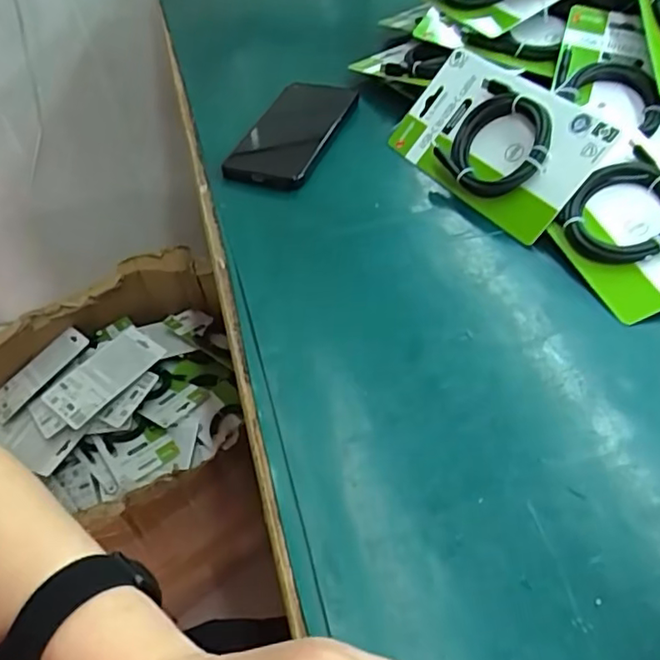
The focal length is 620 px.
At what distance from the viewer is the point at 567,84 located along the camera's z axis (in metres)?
0.50

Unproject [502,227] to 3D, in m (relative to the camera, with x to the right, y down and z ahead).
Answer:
(0.130, -0.077, 0.466)

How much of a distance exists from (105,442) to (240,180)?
0.57 meters

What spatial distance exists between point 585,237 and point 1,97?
1.10 metres

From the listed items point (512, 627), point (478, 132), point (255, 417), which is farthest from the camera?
point (478, 132)

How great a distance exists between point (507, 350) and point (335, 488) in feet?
0.46

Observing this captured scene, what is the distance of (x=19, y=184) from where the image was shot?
48.07 inches

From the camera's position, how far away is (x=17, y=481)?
1.016ft

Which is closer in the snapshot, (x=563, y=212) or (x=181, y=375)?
(x=563, y=212)

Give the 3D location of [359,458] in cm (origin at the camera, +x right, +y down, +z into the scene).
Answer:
(1.6, 7.1, 34.3)

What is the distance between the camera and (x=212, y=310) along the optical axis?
1.10 metres

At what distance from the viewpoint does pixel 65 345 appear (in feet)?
3.35

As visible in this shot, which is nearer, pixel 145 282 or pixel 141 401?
pixel 141 401

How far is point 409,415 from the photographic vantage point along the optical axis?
1.188 feet

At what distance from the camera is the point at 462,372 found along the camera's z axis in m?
0.38

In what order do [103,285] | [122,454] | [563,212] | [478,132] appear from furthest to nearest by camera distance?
[103,285] > [122,454] > [478,132] > [563,212]

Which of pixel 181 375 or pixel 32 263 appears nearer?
pixel 181 375

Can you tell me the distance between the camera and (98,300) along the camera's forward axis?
1.04 m

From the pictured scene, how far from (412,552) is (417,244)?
0.23m

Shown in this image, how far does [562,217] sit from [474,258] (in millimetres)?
67

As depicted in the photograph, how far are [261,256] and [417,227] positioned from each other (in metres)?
0.12

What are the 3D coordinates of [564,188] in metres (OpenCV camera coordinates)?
(0.167, -0.101, 0.442)

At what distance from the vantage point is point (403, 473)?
0.34 m
